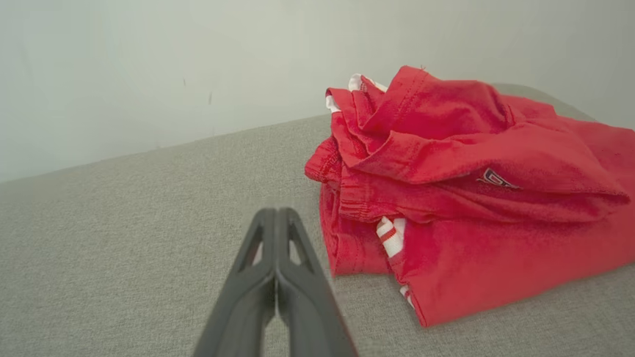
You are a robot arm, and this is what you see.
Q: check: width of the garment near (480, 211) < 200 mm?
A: Yes.
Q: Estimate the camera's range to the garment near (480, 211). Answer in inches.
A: About 8.3 in.
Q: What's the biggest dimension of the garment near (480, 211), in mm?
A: About 228 mm.
